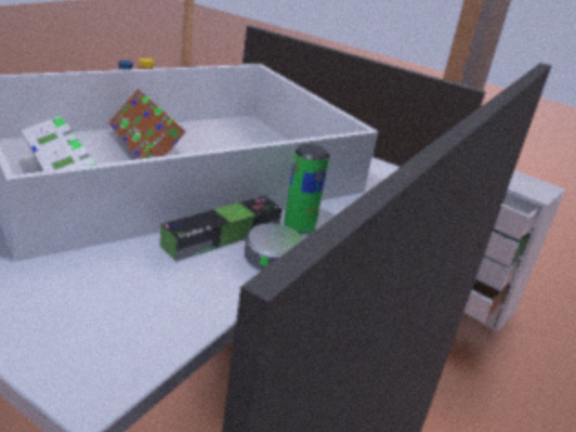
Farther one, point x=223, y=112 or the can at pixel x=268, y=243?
point x=223, y=112
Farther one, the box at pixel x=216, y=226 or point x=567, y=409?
point x=567, y=409
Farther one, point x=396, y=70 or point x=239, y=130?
point x=396, y=70
